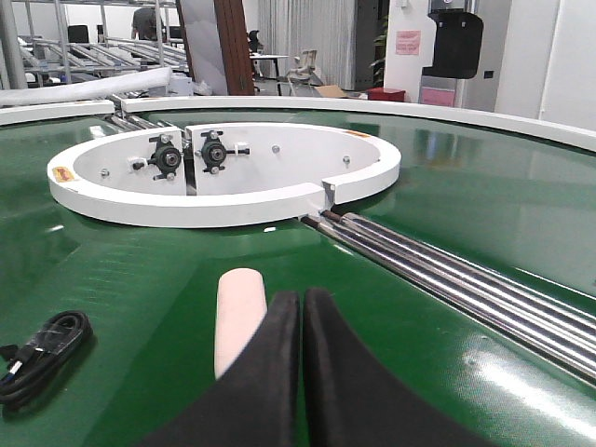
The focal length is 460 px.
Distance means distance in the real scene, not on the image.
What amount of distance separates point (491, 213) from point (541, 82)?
3160mm

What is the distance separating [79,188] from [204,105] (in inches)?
41.50

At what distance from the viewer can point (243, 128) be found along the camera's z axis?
115.6 centimetres

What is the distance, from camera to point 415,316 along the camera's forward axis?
0.445 m

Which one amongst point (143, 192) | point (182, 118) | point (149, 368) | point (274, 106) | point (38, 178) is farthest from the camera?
point (274, 106)

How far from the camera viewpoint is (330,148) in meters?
1.099

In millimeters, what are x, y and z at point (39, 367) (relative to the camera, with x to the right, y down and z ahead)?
(-192, 119, 344)

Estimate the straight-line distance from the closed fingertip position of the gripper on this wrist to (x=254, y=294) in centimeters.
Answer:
25.4

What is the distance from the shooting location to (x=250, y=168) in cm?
117.3

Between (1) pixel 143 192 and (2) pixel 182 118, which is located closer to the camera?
(1) pixel 143 192

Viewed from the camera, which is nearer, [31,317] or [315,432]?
[315,432]

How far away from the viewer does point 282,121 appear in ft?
4.848

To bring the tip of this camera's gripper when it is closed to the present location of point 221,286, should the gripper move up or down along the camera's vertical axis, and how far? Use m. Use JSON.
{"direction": "down", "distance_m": 0.036}

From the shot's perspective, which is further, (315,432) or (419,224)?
(419,224)

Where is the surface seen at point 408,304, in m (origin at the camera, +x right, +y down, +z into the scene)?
(0.110, 0.097, 0.462)

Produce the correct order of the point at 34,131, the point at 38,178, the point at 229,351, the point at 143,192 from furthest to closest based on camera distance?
1. the point at 34,131
2. the point at 143,192
3. the point at 38,178
4. the point at 229,351

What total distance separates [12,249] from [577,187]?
894 mm

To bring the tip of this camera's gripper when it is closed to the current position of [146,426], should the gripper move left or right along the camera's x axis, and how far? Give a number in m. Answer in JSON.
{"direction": "left", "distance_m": 0.104}

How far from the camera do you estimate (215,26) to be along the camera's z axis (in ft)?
6.659

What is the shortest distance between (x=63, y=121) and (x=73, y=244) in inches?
36.83

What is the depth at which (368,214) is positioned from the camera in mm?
705

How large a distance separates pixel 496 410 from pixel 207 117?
1.325 meters

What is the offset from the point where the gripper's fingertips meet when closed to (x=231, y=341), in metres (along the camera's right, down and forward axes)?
(-0.046, 0.061, 0.193)

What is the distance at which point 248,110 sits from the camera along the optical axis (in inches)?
66.57

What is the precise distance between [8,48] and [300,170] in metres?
1.944

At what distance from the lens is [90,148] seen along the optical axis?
35.20 inches

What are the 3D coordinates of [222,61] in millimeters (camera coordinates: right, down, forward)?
(-345, -662, 2091)
